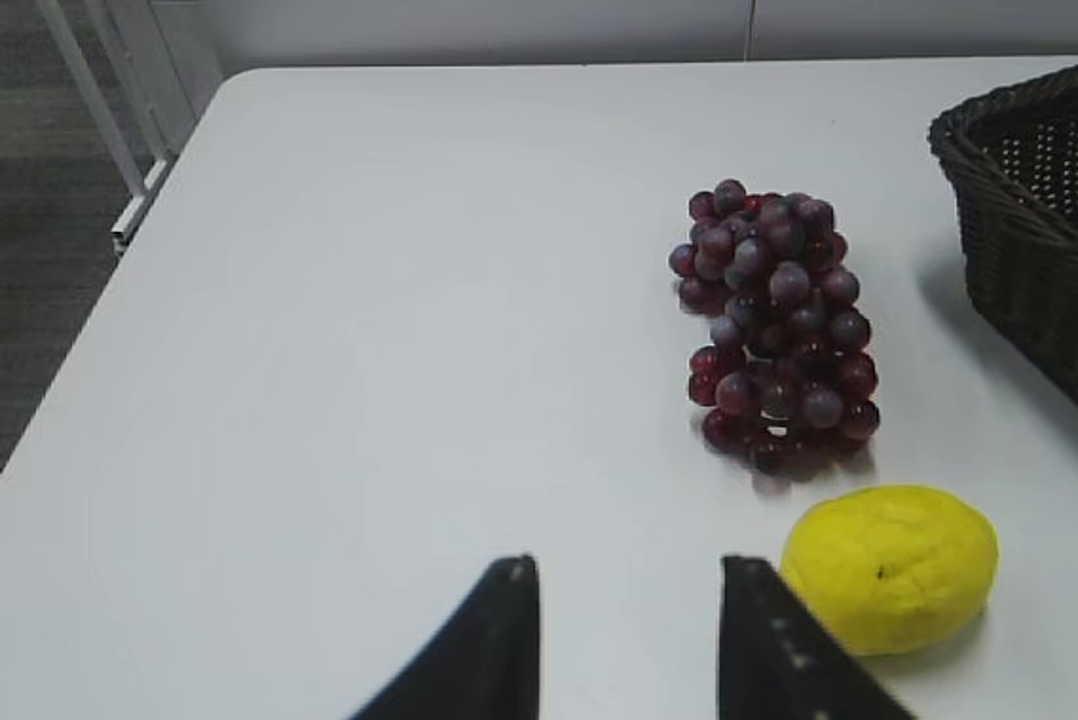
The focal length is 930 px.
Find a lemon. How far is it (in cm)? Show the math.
Position in the image: (891, 565)
Endpoints: (890, 485), (890, 656)
Size in pixels = 656 - 485 = 171 px
Physical size ≈ 6.0 cm
Distance = focal length × physical size / size in pixels = 930 × 6.0 / 171 = 32.6 cm
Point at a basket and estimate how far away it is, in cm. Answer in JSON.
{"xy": [1063, 234], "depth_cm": 37.5}
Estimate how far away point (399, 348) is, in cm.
47.6
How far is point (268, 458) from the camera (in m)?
0.434
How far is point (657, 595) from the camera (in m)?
0.372
